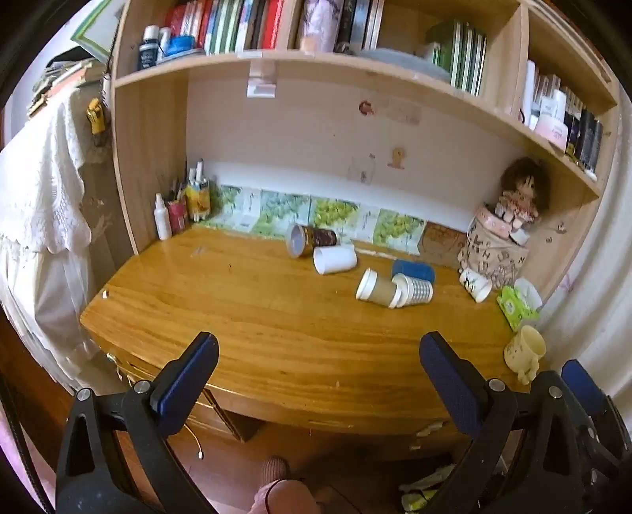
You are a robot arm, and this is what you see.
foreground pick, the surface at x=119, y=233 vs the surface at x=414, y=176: The surface at x=119, y=233
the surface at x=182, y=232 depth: 0.622 m
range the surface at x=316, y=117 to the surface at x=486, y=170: 0.508 m
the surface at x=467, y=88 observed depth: 0.325 m
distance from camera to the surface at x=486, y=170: 0.547 m
